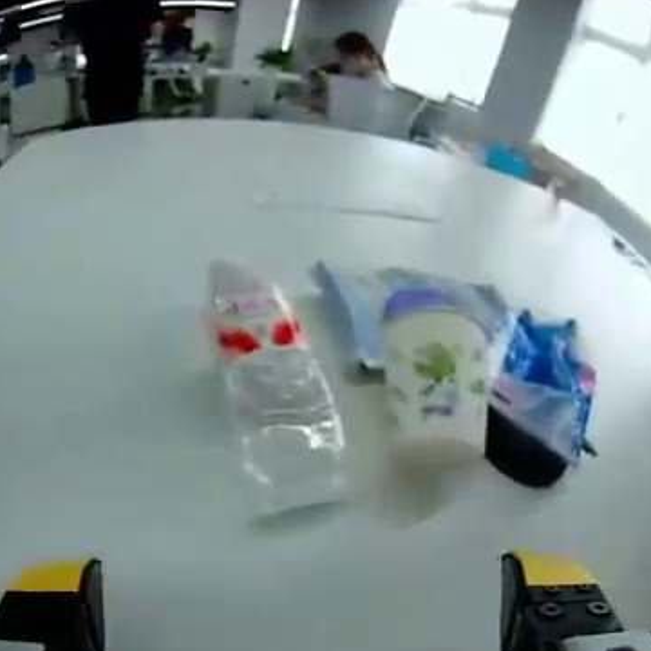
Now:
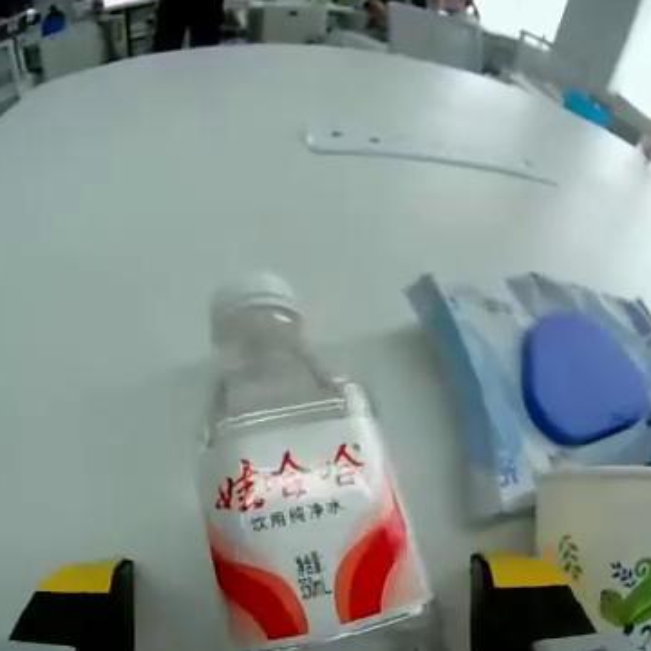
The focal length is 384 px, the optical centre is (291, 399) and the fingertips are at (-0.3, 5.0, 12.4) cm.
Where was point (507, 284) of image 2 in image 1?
[376, 274]
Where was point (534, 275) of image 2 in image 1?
[395, 268]
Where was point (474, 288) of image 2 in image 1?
[352, 272]
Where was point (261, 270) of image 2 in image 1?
[209, 271]
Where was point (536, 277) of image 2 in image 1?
[397, 270]
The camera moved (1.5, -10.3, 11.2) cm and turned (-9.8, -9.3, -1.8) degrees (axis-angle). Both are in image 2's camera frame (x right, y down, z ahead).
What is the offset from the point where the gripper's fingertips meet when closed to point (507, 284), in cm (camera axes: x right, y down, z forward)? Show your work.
Same point in image 1: (376, 274)
Lens distortion: noticeable, but triangulation still works here
Without the rotation = (376, 274) rotated by (9.8, 9.3, 1.8) degrees = (460, 191)
Shift in y = 191 − 284 = -93 px
Pixels from centre = 191 − 399 = -208 px
Depth = (focal length × move down − pixels from centre × move ahead) / shift = (384 × (-10.3) − (-208) × 11.2) / (-93) = (-3955.2 − (-2329.6)) / (-93) = -1625.6 / (-93) = 17.5 cm
Right of the camera ≈ 11.5 cm
Down from the camera ≈ -6.1 cm
Offset = (right, down, depth) − fingertips = (11.5, -6.1, 17.5) − (-0.3, 5.0, 12.4) = (11.8, -11.1, 5.1) cm
Is that point where the fingertips would close? no
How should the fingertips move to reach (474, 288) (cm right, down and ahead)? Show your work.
Same point in image 1: (352, 272)
Lens distortion: noticeable, but triangulation still works here
Without the rotation = (352, 272) rotated by (9.8, 9.3, 1.8) degrees = (432, 190)
Shift in y = 190 − 288 = -98 px
Pixels from centre = 190 − 399 = -209 px
Depth = (focal length × move down − pixels from centre × move ahead) / shift = (384 × (-10.3) − (-209) × 11.2) / (-98) = (-3955.2 − (-2340.8)) / (-98) = -1614.4 / (-98) = 16.5 cm
Right of the camera ≈ 8.8 cm
Down from the camera ≈ -5.4 cm
Offset = (right, down, depth) − fingertips = (8.8, -5.4, 16.5) − (-0.3, 5.0, 12.4) = (9.1, -10.4, 4.1) cm
Is that point where the fingertips would close? no
